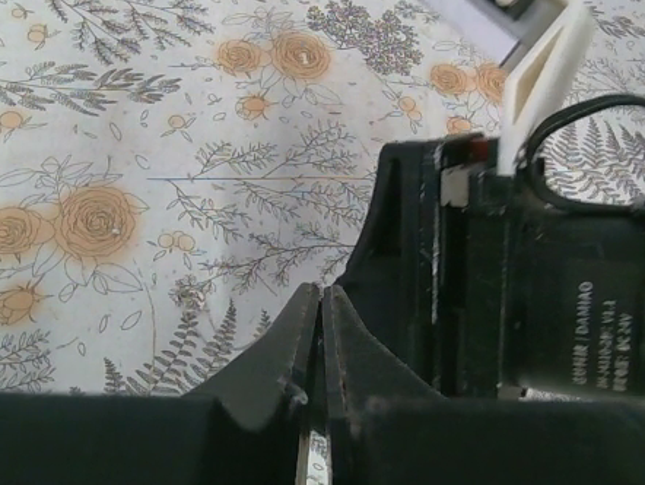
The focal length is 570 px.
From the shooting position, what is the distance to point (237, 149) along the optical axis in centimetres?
33.5

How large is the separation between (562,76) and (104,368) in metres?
0.23

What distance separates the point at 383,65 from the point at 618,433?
378 millimetres

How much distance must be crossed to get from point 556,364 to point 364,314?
2.23 inches

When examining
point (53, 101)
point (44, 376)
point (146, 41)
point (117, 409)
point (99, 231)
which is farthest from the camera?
point (146, 41)

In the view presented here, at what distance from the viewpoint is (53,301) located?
27.9 centimetres

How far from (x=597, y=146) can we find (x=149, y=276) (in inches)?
12.59

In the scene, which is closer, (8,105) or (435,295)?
(435,295)

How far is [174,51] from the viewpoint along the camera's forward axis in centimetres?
35.2

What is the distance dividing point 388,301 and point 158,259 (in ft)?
0.55

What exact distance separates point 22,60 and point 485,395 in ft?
1.03

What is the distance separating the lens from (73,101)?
1.059ft

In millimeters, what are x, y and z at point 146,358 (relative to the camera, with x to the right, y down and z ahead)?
(-86, 57, 279)

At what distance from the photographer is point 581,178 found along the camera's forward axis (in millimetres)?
389

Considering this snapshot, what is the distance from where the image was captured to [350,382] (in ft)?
0.28

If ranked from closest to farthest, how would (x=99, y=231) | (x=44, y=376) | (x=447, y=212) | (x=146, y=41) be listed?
(x=447, y=212)
(x=44, y=376)
(x=99, y=231)
(x=146, y=41)

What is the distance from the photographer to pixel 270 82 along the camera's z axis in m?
0.36

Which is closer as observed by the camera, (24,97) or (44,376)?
(44,376)

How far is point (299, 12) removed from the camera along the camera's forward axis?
38.8 centimetres

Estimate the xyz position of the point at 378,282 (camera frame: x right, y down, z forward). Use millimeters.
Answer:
(17, 12, 169)

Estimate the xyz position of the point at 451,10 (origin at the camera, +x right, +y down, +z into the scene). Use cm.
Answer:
(3.6, -6.5, 15.8)

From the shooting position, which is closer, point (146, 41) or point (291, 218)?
point (291, 218)

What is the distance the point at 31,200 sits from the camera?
29.6 cm
